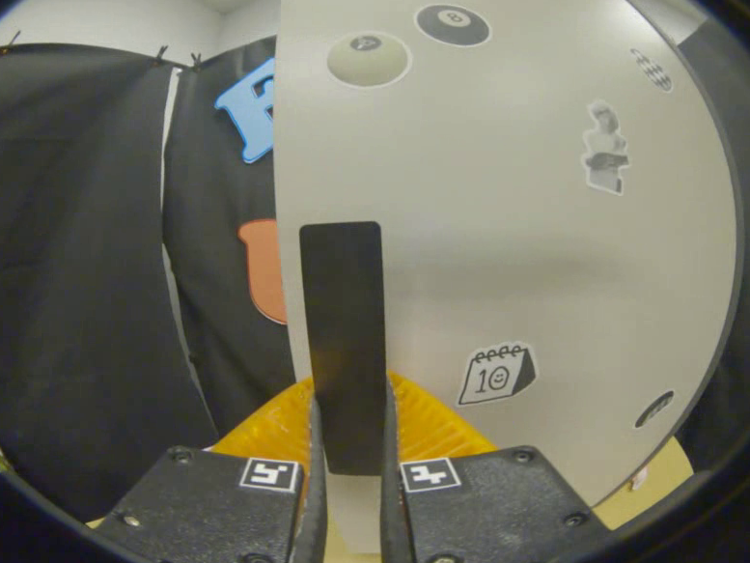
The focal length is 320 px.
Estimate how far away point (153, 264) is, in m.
0.881
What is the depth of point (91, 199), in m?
0.682
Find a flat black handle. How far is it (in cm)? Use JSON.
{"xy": [343, 327], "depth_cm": 12.6}
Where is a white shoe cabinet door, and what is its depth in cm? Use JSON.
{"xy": [497, 222], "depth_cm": 15.8}
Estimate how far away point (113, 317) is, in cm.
74.5
